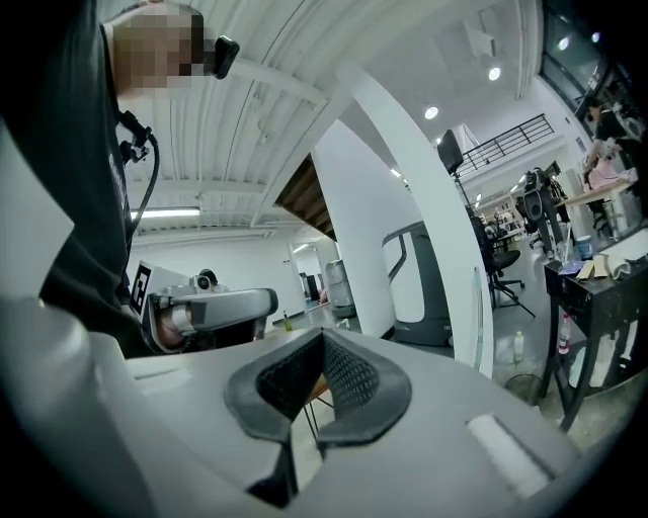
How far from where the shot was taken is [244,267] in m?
3.31

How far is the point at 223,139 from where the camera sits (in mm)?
1315

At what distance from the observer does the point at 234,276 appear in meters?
3.12

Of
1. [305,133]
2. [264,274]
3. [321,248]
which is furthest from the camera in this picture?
[321,248]

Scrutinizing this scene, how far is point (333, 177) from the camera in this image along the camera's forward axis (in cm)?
162.0

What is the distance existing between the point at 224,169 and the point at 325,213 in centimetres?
183.3

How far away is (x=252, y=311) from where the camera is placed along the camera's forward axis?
11.3cm

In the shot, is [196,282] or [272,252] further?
[272,252]

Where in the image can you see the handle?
(477, 315)

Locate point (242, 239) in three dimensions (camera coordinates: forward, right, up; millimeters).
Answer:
(3435, -1982, 331)

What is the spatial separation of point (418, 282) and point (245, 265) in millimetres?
3431

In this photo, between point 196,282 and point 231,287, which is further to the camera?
point 231,287

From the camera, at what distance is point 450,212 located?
0.58m

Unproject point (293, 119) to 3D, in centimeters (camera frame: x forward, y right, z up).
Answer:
(138.1, -35.2, 149.7)

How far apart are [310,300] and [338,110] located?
4.65 meters

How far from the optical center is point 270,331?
319.0 centimetres

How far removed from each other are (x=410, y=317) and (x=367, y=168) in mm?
2249

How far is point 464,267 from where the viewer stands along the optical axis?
55.3cm
